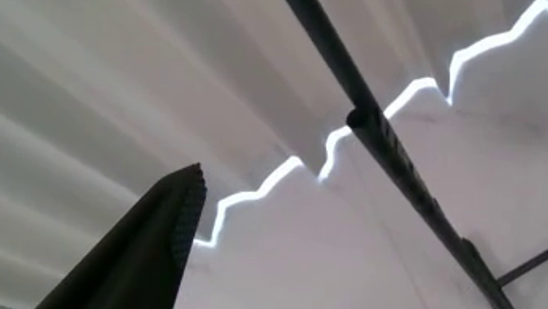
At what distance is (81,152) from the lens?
49.05 inches

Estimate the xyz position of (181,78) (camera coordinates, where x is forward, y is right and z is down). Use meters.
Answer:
(1.204, -0.196, -0.166)

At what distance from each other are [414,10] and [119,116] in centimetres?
73.3

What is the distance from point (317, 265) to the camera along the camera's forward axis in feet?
4.30

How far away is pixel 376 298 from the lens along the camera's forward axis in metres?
1.17

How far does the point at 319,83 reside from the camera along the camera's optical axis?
4.384ft

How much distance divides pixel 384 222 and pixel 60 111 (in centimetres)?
77.4

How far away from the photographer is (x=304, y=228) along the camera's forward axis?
1.39 metres

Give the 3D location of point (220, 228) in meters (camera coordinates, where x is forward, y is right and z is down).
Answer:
(1.543, -0.146, 0.221)

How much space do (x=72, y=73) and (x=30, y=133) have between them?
156mm

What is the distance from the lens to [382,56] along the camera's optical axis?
1.31 metres

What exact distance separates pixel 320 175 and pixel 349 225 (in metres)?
0.19

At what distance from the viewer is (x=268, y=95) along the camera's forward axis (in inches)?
50.96

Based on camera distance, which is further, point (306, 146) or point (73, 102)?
point (306, 146)

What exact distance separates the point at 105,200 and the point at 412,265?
78.3 cm

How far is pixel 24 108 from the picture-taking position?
114.6 cm

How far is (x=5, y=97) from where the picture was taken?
1.12 meters

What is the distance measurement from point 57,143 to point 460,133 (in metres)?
0.94

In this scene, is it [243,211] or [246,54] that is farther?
[243,211]

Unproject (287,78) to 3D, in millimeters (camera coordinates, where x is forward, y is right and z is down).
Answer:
(1303, 41, -187)

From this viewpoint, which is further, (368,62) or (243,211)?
(243,211)
